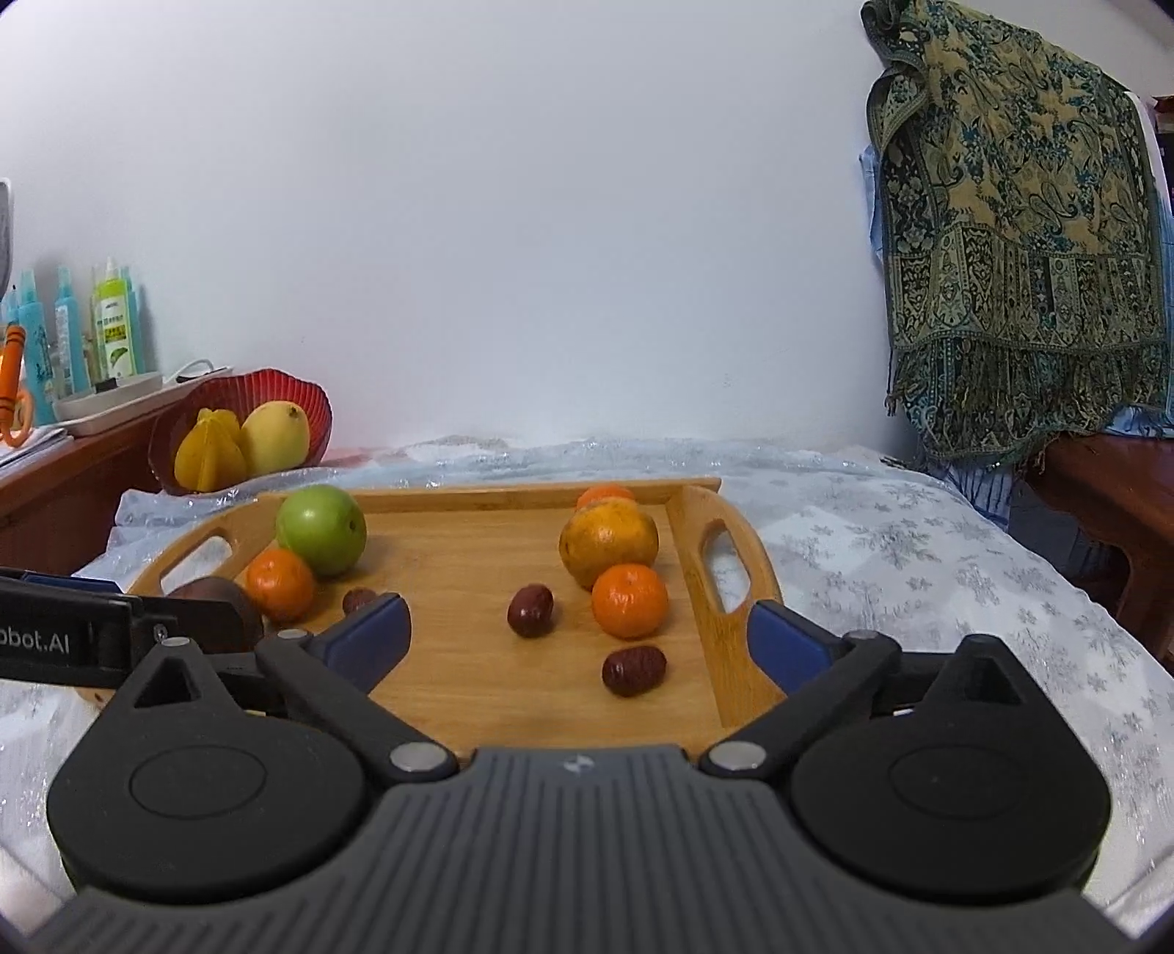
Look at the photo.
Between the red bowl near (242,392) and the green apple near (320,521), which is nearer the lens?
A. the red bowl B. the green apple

B

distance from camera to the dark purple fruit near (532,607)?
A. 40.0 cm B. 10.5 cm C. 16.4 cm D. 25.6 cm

D

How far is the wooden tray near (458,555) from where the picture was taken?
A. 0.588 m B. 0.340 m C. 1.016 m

B

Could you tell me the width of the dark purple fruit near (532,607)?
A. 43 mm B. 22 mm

B

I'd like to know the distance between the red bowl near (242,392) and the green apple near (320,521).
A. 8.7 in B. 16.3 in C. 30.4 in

B

